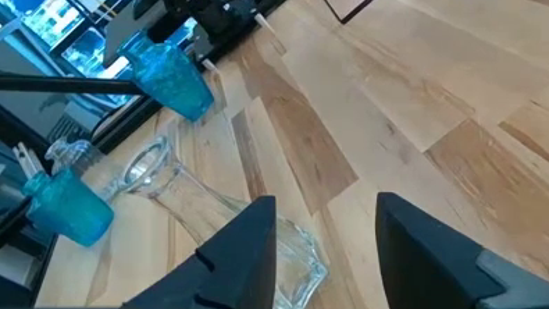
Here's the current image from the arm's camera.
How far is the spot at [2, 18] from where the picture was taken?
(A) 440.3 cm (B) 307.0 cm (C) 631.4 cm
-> B
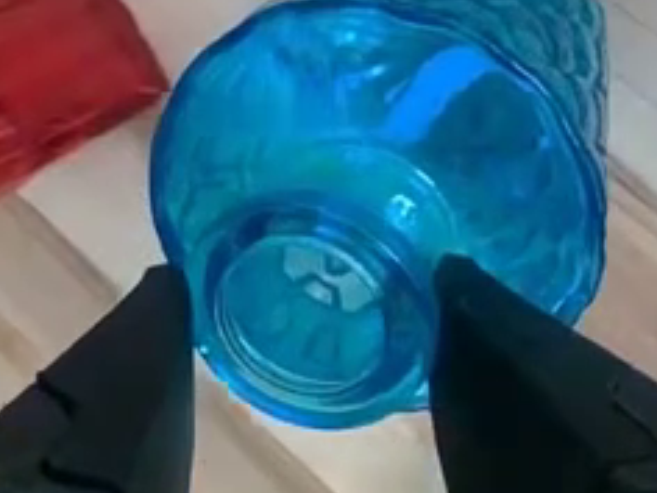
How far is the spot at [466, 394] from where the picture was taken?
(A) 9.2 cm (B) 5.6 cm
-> A
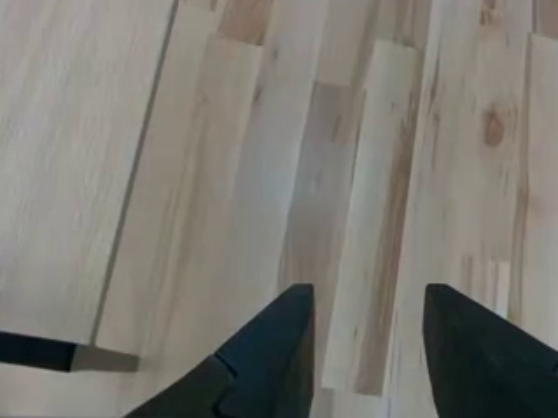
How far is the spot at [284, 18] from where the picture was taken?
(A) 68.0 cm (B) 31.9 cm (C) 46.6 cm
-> C
